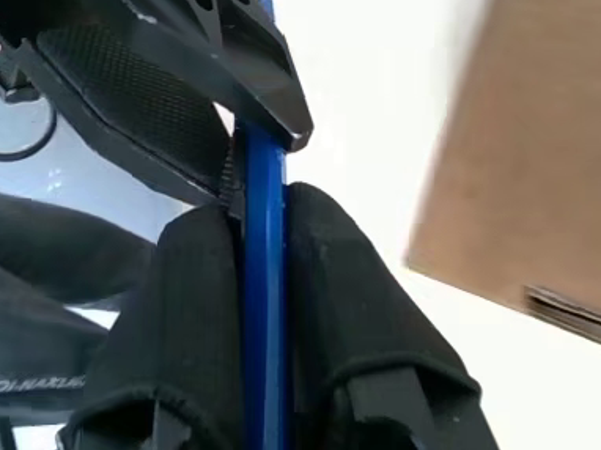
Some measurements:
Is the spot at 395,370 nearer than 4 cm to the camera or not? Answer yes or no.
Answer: No
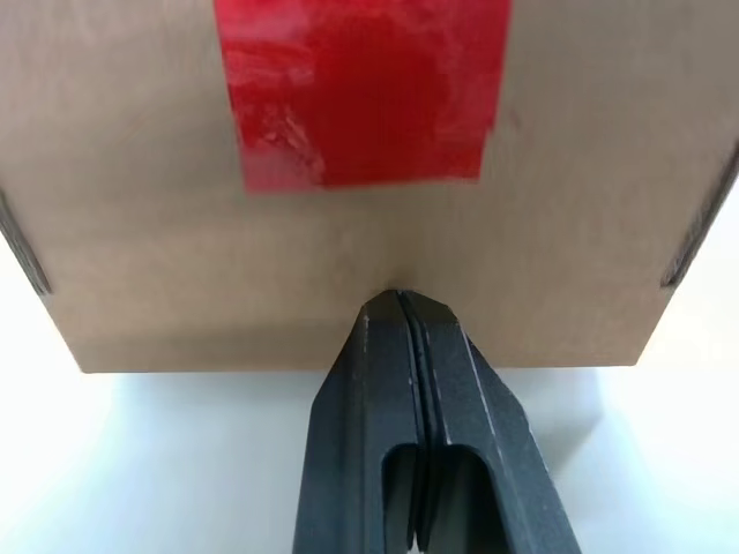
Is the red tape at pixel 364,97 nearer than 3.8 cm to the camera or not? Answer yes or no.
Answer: No
